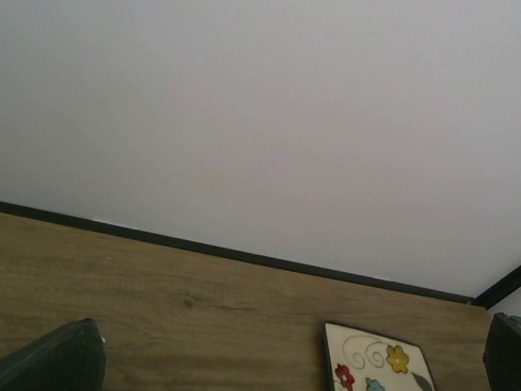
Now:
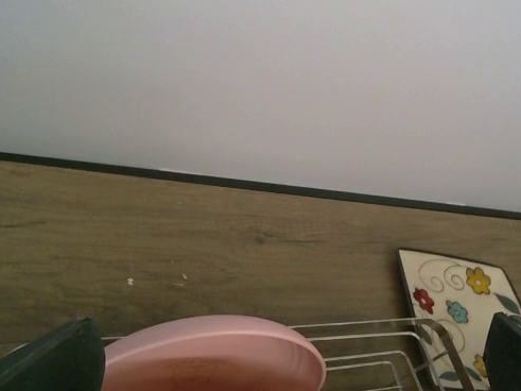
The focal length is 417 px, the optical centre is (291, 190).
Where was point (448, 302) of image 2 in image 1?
[367, 379]
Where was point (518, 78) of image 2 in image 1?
[445, 172]
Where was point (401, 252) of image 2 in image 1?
[327, 326]
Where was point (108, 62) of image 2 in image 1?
[56, 110]
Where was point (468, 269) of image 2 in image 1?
[389, 346]
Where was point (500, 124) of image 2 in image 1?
[427, 211]
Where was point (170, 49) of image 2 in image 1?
[122, 107]
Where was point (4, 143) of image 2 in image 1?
out of view
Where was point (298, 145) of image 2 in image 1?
[238, 210]
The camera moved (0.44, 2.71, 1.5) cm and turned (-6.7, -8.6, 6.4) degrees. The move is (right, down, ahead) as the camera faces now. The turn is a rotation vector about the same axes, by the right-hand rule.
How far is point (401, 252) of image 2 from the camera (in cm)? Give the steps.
In image 1: (327, 326)
Lens distortion: small
Without the rotation = (327, 326) rotated by (6.7, 8.6, -6.4) degrees = (402, 268)
Shift in y = 268 - 252 = 16 px
Pixels from centre = 268 - 190 = 78 px
Depth = (focal length * move down - pixels from centre * move ahead) / shift = (417 * 2.71 - 78 * 1.5) / 16 = (1130.07 - 117) / 16 = 1013.07 / 16 = 63.3 cm
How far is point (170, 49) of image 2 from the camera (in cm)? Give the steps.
In image 1: (122, 107)
Lens distortion: small
Without the rotation = (122, 107) rotated by (6.7, 8.6, -6.4) degrees = (177, 76)
Shift in y = 76 - 49 = 27 px
Pixels from centre = 76 - 190 = -114 px
Depth = (focal length * move down - pixels from centre * move ahead) / shift = (417 * 2.71 - (-114) * 1.5) / 27 = (1130.07 - (-171)) / 27 = 1301.07 / 27 = 48.2 cm
